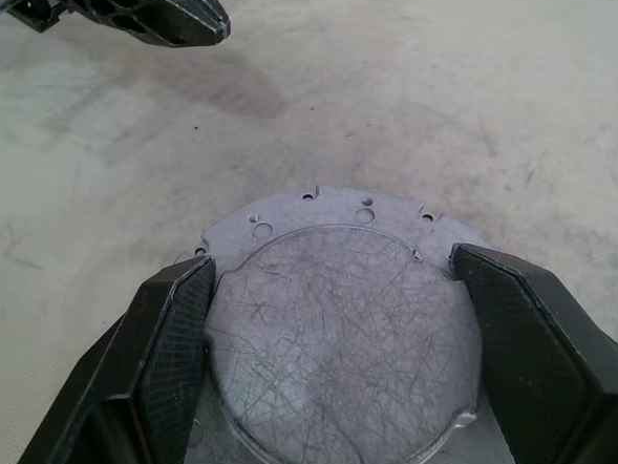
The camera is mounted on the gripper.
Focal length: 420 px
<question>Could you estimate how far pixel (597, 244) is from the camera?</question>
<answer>0.126 m</answer>
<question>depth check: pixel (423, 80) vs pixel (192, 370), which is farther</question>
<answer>pixel (423, 80)</answer>
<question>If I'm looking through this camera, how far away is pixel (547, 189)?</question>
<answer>0.136 m</answer>
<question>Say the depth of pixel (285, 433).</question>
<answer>0.076 m</answer>
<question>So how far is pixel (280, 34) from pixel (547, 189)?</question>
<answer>0.127 m</answer>
